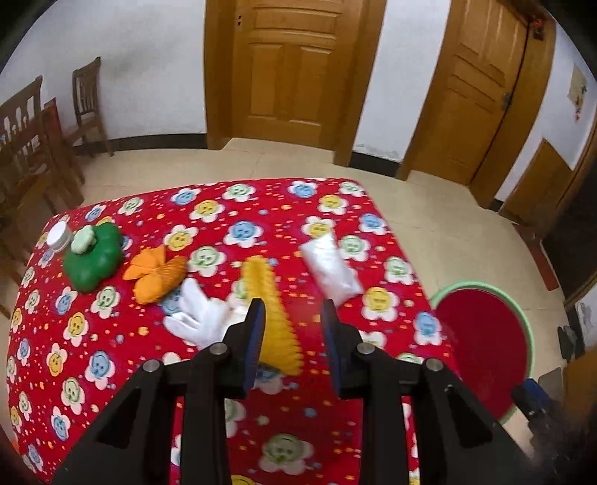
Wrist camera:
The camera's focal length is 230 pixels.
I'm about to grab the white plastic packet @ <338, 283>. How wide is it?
Around 3.2cm.

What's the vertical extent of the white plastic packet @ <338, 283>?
Around 2.5cm.

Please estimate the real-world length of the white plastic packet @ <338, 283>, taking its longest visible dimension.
Around 6.6cm.

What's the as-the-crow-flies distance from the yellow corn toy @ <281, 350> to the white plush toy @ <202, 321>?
Around 5.7cm.

